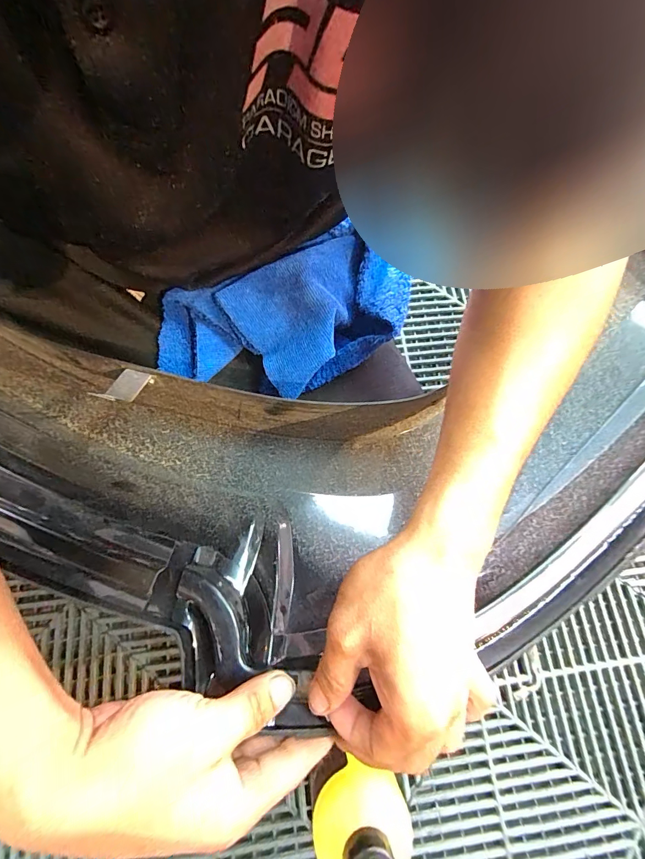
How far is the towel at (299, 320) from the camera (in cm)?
35.1
